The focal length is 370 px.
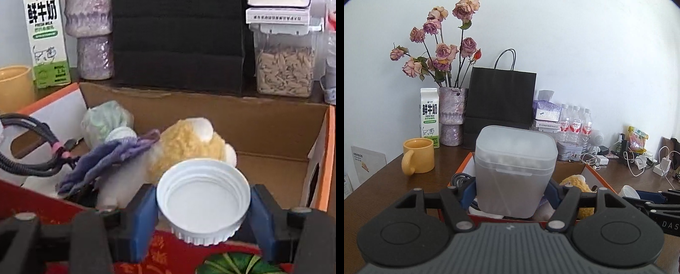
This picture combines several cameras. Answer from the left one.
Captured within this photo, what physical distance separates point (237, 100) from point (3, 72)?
41.5cm

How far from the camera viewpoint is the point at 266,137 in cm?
40.7

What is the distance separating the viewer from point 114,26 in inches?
26.94

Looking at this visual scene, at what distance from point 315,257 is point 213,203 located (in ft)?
0.22

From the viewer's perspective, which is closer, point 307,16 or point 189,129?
point 189,129

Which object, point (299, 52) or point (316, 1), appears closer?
point (299, 52)

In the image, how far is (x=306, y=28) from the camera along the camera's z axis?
518 millimetres

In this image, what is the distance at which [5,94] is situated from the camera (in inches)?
20.96

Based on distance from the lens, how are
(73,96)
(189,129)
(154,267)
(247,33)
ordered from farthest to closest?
(247,33) → (73,96) → (189,129) → (154,267)

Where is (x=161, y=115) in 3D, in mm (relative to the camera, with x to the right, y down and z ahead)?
(-8, -26, 454)

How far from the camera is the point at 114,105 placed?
45.8cm

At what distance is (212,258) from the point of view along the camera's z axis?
20.8 centimetres

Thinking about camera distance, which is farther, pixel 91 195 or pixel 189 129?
pixel 91 195

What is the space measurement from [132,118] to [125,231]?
0.37 meters

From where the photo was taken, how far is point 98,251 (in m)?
0.08

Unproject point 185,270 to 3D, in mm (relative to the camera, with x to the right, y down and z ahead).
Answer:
(10, 84, 223)

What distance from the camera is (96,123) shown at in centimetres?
43.1

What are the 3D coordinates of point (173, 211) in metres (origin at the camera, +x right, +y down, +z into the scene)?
(0.002, 0.028, 0.137)

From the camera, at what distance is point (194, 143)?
0.853 feet

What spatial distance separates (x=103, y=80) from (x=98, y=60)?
4.2 centimetres

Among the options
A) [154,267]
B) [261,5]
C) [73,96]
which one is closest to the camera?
[154,267]

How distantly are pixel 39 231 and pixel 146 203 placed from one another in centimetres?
3.9

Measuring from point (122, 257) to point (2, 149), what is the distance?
1.069 ft
